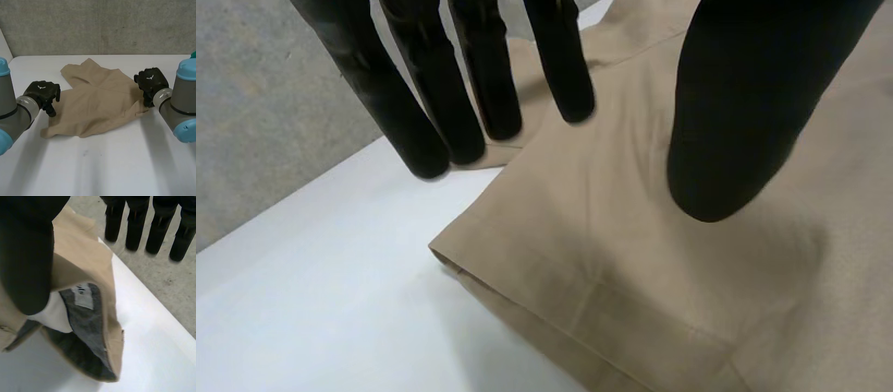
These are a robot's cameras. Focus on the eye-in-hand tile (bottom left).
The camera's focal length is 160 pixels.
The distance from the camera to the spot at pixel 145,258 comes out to 0.58 m.
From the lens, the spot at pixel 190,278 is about 0.51 m away.
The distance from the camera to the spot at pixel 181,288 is 0.53 m.
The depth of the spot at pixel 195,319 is 0.53 m.
